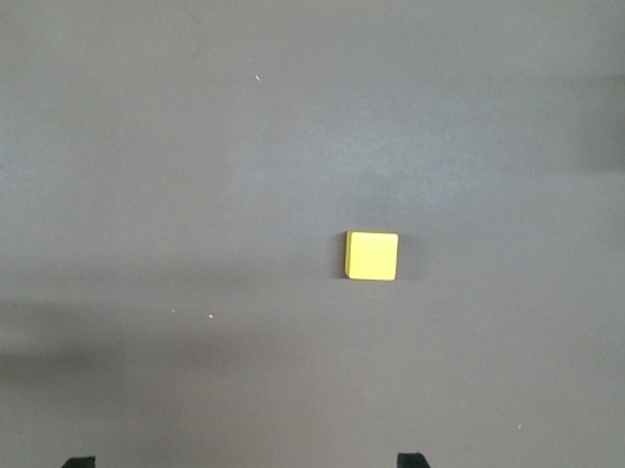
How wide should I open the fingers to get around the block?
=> 56 mm wide.
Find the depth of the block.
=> 541 mm.
